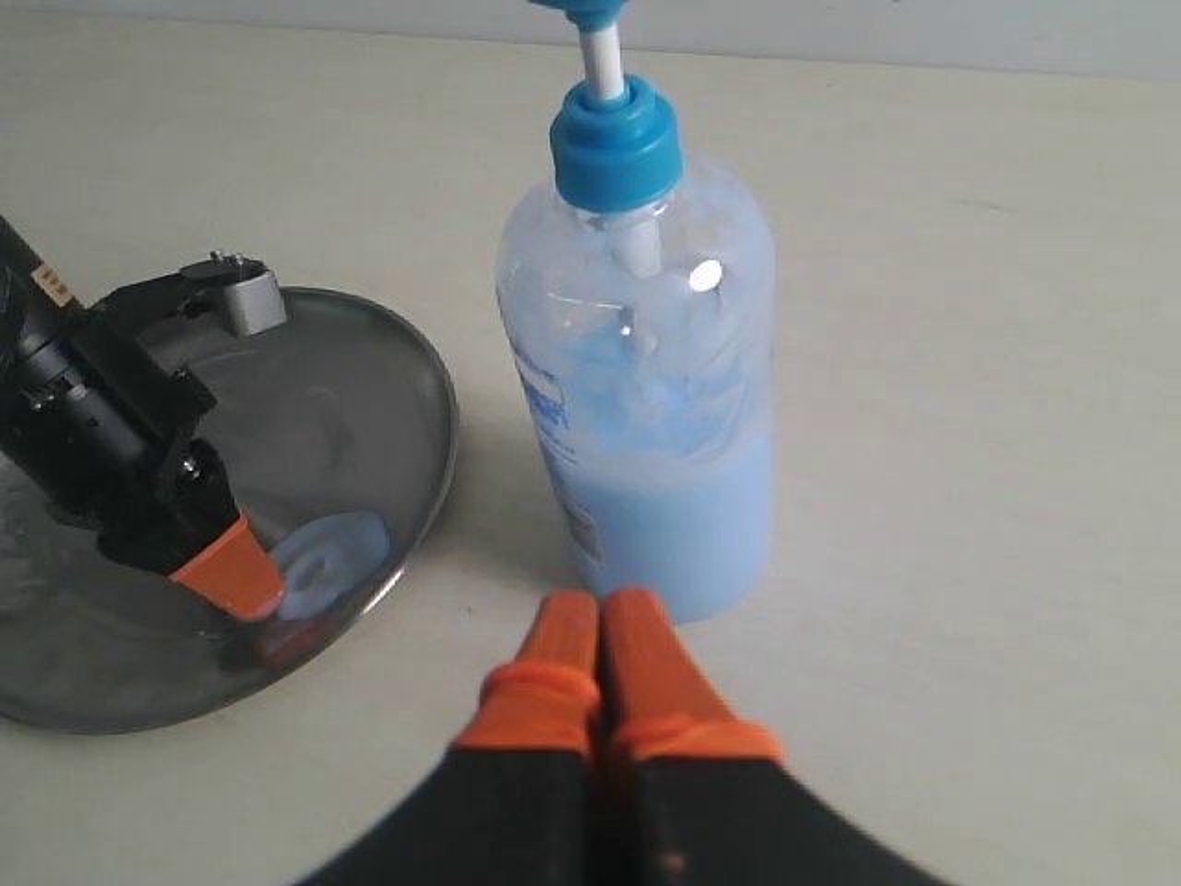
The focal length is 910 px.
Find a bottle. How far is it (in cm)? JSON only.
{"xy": [637, 259], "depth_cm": 24.9}
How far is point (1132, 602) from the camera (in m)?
0.361
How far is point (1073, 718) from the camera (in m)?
0.337
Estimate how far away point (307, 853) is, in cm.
34.8
